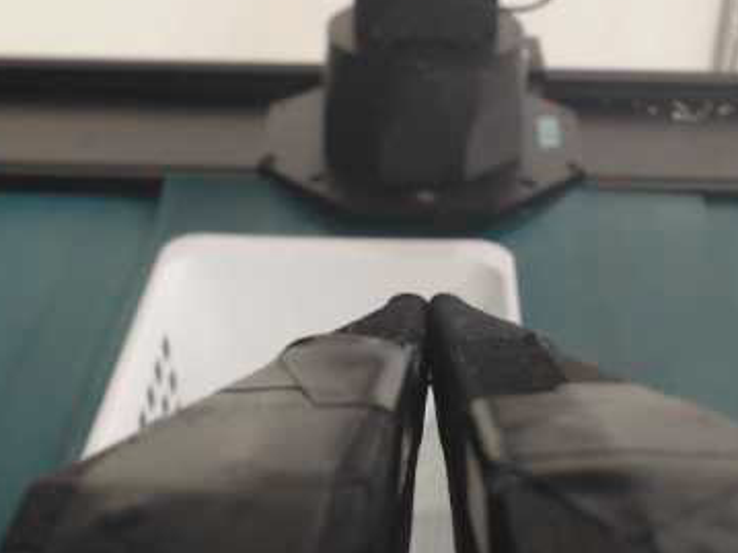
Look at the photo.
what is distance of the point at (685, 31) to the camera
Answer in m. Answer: 1.322 m
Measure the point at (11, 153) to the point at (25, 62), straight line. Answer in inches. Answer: 4.6 in
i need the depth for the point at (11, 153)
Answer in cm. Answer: 81.0 cm
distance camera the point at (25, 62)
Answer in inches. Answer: 35.5 in
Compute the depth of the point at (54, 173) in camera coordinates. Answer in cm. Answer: 78.4 cm
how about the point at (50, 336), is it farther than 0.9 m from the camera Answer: no
